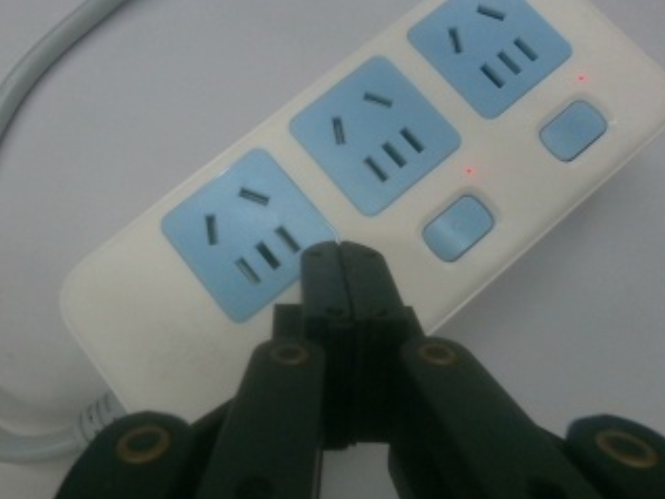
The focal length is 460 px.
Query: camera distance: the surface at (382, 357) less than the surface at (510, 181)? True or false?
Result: true
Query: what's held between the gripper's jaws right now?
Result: Nothing, the jaws are closed
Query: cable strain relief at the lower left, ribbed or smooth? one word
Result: Ribbed
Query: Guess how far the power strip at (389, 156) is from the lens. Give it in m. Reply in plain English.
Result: The power strip at (389, 156) sits 0.120 m from the camera.
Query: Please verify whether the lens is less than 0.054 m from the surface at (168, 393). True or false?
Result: false
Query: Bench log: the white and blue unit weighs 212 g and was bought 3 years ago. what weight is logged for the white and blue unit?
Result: 212 g
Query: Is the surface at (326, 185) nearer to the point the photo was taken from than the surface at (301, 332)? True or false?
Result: false
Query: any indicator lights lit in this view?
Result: Yes, small red indicator lights are on.
